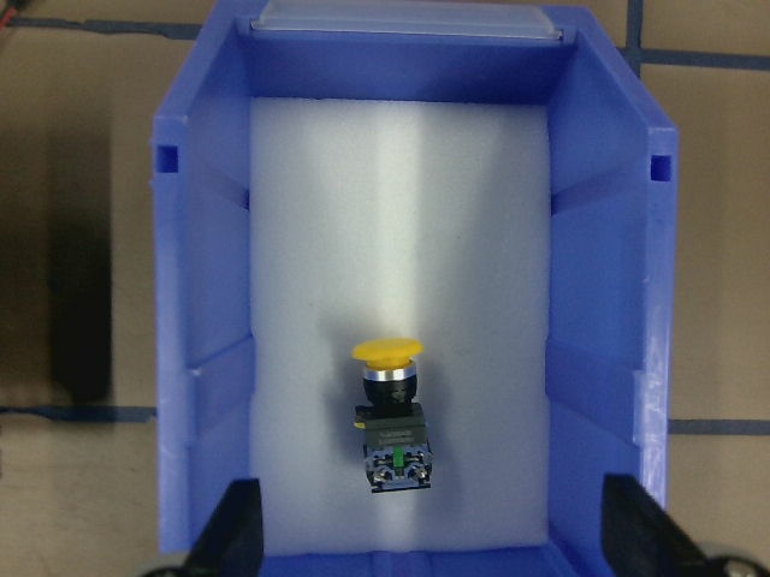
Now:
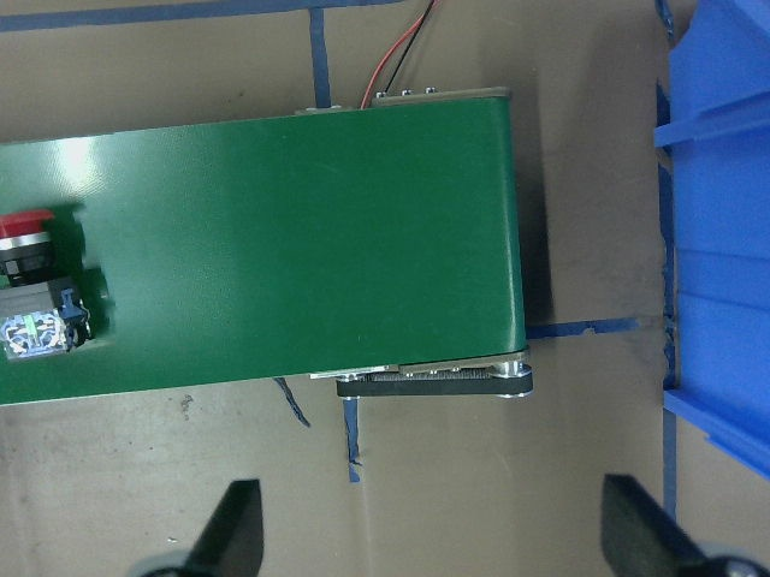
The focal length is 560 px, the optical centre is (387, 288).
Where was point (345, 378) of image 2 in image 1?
out of view
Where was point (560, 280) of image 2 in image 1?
[126, 356]
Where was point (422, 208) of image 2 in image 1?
out of view
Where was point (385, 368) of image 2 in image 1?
out of view
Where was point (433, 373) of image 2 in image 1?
out of view
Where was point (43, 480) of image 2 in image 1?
out of view
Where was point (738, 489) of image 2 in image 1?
out of view
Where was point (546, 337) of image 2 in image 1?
[105, 420]
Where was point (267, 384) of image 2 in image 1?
out of view
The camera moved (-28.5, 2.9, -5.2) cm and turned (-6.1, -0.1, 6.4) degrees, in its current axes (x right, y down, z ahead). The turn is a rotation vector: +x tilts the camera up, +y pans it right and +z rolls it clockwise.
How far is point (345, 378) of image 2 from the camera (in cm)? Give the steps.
Same point in image 1: out of view, so can't triangulate
Estimated depth: about 36.8 cm
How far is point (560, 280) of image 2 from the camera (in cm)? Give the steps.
Same point in image 1: (126, 356)
Lens distortion: small
Corrected for the turn = (126, 356) rotated by (6.1, 0.1, -6.4) degrees = (136, 324)
Parallax in x = 136 - 560 = -424 px
Pixels from centre = 136 - 387 = -251 px
Depth = (focal length * move right - pixels from centre * move ahead) / parallax = (560 * (-28.5) - (-251) * (-5.2)) / (-424) = (-15960 - 1305.2) / (-424) = -17265.2 / (-424) = 40.7 cm
